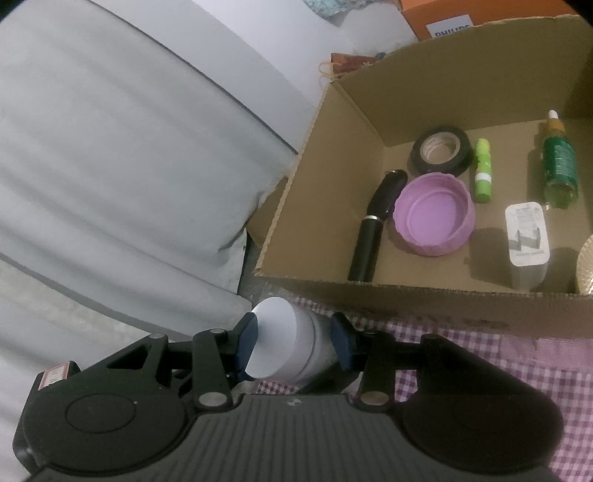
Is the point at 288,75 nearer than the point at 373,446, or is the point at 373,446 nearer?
the point at 373,446

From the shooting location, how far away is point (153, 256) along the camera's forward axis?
949 millimetres

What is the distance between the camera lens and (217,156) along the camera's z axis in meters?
1.078

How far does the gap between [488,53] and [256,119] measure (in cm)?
112.6

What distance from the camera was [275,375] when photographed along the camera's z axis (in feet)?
0.431

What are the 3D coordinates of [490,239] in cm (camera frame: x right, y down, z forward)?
(15.8, -1.1, 18.4)

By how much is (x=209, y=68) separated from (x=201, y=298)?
0.920 meters

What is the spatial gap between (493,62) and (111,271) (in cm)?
106.5

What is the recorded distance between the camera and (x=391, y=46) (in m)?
1.029

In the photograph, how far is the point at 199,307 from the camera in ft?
3.436

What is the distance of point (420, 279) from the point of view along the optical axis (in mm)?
215

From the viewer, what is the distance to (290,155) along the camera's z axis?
128.3 cm

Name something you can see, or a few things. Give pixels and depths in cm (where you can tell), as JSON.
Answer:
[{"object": "black pen", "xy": [374, 230], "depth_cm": 25.5}, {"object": "cardboard box", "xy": [297, 282], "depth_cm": 14.9}, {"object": "green dropper bottle", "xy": [560, 163]}, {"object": "black tape roll", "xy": [441, 150], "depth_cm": 24.1}, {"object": "white charger", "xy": [528, 241], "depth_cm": 12.3}, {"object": "green stick", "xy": [483, 171], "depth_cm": 19.3}]

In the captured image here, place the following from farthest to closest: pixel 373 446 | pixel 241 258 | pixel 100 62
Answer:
pixel 241 258 > pixel 100 62 > pixel 373 446

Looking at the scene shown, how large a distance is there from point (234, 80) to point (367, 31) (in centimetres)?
71.9

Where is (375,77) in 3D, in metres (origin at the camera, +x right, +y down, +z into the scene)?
(0.079, -0.174, 0.227)

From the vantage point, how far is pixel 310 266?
22.4 centimetres

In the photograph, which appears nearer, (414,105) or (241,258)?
(414,105)
